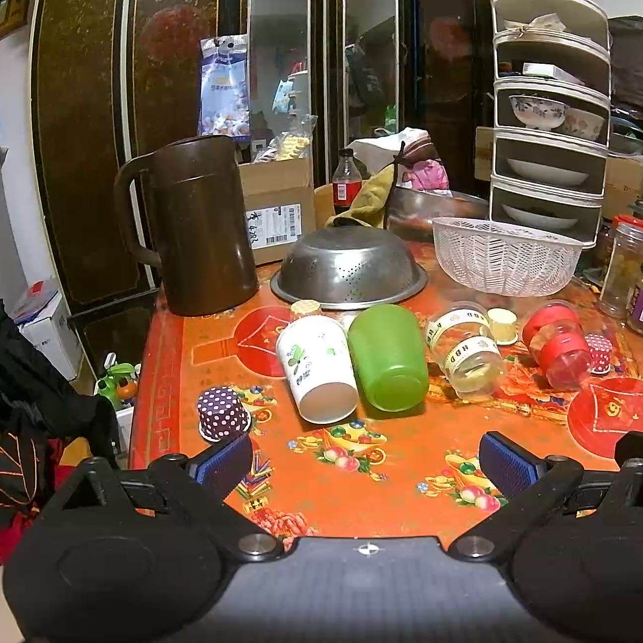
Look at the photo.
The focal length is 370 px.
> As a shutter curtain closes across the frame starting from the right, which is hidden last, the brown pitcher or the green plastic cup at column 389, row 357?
the brown pitcher
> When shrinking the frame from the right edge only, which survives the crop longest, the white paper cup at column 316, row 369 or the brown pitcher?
the brown pitcher
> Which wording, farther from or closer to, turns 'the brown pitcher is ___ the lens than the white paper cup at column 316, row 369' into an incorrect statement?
closer to
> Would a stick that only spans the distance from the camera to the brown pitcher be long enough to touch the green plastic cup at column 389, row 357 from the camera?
yes
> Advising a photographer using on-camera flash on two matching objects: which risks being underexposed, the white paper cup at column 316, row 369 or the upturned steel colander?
the upturned steel colander
